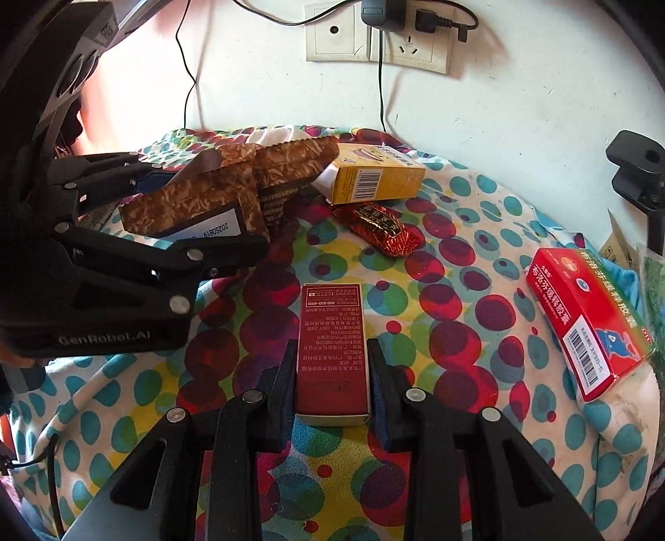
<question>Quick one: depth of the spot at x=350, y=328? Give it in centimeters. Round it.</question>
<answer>11 cm</answer>
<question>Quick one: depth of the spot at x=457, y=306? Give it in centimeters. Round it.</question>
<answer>14 cm</answer>
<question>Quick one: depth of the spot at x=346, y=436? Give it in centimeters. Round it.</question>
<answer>10 cm</answer>
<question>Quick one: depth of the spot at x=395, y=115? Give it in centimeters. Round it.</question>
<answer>24 cm</answer>
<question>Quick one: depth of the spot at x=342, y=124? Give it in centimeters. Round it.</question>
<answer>28 cm</answer>
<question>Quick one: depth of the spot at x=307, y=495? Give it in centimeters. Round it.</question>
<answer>8 cm</answer>
